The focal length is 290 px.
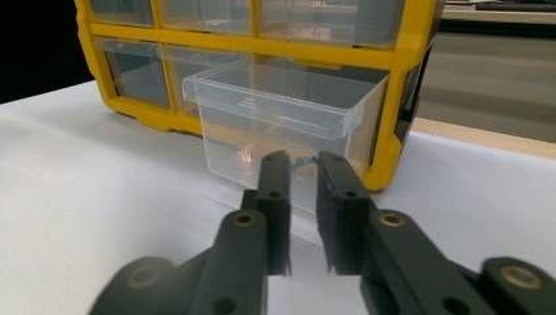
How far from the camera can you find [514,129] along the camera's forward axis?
113.4 cm

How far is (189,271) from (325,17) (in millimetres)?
206

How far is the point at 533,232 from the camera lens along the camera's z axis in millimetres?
210

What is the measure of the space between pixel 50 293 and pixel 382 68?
10.14 inches

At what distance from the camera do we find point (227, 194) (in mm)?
250

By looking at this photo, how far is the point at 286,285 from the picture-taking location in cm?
17.6

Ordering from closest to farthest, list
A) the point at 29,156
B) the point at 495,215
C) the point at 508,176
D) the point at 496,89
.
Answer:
1. the point at 495,215
2. the point at 508,176
3. the point at 29,156
4. the point at 496,89

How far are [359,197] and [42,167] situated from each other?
0.337 m

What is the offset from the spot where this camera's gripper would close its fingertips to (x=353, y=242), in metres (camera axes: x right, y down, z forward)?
(0.012, 0.017, -0.033)

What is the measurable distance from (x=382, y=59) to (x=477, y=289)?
6.73 inches

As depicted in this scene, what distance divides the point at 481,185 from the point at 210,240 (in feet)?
0.800

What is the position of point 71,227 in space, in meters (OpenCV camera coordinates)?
(-0.158, 0.054, 0.217)

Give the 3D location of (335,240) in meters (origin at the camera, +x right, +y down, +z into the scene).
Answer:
(0.016, 0.024, 0.081)

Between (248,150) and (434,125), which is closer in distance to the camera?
(248,150)

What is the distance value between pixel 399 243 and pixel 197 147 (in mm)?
286

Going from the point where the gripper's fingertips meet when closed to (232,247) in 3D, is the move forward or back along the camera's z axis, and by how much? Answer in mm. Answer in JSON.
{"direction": "back", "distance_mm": 51}

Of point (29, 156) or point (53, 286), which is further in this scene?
point (29, 156)

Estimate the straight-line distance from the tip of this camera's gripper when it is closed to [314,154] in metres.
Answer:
0.067

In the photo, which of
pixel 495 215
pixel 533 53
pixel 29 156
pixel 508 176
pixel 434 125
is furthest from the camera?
pixel 533 53

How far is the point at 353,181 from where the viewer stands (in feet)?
0.279

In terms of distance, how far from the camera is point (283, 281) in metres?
0.178

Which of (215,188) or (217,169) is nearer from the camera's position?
(217,169)

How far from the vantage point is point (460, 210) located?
0.755 feet

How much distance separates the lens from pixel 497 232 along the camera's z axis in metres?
0.210

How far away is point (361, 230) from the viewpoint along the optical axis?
3.07 inches

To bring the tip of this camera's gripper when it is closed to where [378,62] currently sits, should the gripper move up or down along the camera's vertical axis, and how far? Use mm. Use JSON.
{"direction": "up", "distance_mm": 73}

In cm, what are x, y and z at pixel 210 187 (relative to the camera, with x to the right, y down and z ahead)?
(-6.1, 2.7, 26.0)
